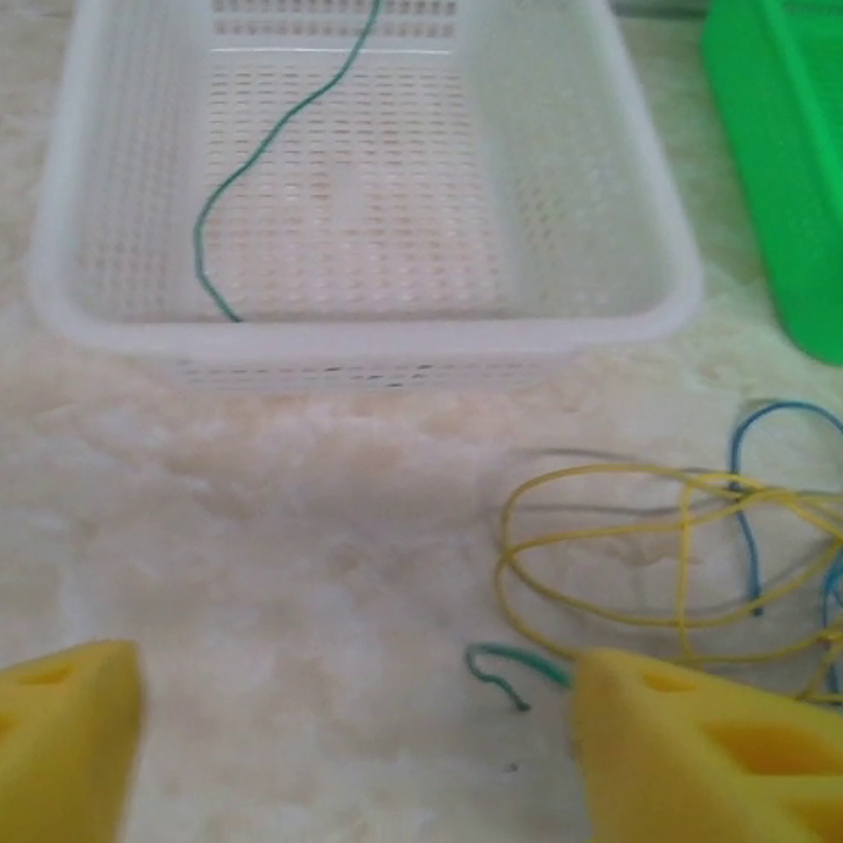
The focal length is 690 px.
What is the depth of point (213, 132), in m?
0.436
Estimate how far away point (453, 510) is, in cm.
33.3
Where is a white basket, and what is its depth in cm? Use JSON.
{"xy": [364, 331], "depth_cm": 25.1}
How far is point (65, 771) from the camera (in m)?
0.072
